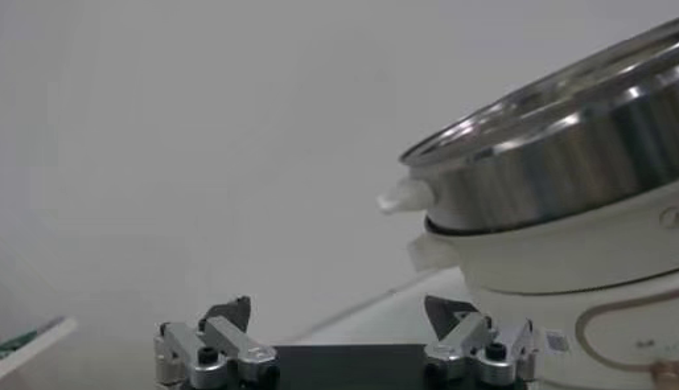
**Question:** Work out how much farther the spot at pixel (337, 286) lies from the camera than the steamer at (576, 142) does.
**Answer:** 0.448 m

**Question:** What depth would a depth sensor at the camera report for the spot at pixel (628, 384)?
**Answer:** 0.305 m

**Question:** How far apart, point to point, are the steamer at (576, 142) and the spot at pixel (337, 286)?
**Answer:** 0.507 m

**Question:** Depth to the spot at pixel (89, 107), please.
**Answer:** 0.667 m

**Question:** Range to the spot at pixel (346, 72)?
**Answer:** 0.688 m

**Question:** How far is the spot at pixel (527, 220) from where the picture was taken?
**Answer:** 0.308 m

